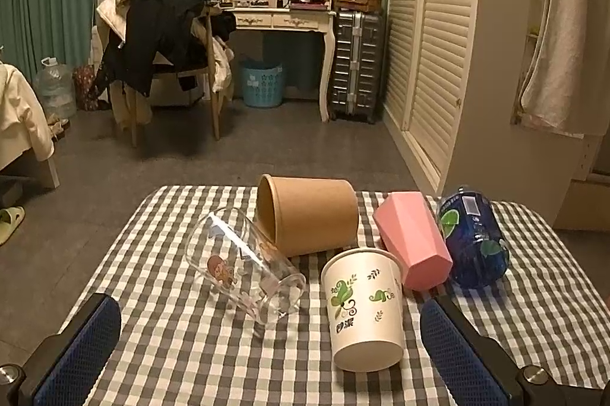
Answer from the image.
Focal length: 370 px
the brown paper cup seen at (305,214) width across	7 cm
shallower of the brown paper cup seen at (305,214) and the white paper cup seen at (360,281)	the white paper cup
